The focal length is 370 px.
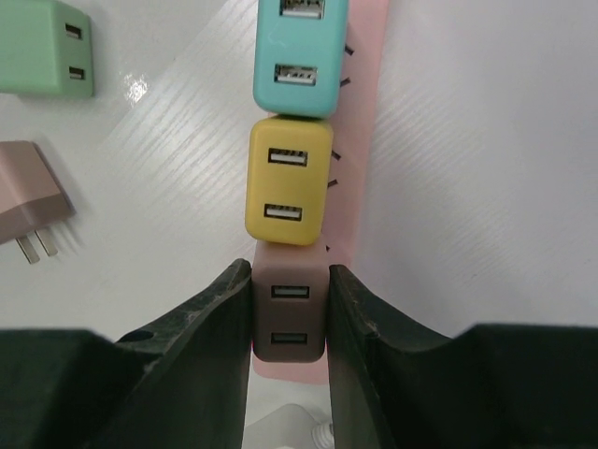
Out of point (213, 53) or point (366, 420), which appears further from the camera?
point (213, 53)

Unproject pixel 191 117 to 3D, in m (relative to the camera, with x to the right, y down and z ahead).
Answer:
(-0.053, -0.053, 0.185)

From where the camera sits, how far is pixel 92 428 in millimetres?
38

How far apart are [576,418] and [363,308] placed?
6.3cm

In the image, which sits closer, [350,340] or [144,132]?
[350,340]

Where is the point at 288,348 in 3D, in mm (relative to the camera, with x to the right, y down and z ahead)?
(-3, 44, 128)

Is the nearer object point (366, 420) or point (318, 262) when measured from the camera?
point (366, 420)

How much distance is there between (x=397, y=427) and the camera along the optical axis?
0.059 m

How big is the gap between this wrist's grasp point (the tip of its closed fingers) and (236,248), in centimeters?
6.2

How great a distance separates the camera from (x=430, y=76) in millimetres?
170

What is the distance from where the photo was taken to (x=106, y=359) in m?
0.040

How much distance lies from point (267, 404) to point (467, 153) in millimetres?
189

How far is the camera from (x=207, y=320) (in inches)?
3.23

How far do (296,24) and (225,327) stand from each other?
0.084m

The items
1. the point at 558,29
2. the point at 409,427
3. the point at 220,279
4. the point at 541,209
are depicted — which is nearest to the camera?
the point at 409,427

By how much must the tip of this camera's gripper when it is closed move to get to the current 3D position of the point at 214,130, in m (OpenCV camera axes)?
(-0.039, -0.065, 0.037)

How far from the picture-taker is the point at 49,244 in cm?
21.3

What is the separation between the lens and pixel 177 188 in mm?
197

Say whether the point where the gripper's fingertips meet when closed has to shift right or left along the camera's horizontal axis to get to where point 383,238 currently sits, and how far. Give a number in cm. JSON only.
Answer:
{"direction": "right", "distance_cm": 4.9}

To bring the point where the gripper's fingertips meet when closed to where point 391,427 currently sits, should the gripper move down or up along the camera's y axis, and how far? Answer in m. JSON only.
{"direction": "down", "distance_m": 0.017}

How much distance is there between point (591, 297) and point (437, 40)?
15.8 centimetres

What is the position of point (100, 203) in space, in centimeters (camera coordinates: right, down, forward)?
(-10.9, -1.0, 20.3)

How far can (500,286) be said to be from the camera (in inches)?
7.77

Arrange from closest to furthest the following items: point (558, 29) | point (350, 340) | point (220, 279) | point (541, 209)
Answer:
point (350, 340), point (220, 279), point (558, 29), point (541, 209)

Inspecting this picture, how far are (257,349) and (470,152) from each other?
13.6 centimetres

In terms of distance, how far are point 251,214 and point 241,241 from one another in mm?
84

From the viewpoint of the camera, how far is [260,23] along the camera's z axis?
10.4 centimetres
